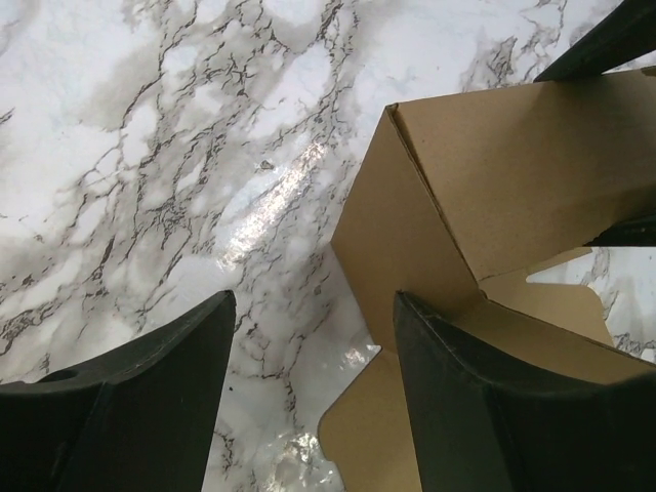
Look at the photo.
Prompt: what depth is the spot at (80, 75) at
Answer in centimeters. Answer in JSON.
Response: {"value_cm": 19.3}

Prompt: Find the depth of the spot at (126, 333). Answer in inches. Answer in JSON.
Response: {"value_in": 6.9}

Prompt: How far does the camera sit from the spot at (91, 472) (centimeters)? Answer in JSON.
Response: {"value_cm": 6.5}

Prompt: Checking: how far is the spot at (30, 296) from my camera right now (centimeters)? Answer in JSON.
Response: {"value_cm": 16.8}

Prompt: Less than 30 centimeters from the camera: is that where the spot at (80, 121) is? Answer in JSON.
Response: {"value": true}

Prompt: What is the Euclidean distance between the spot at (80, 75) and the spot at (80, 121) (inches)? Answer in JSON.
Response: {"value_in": 1.0}

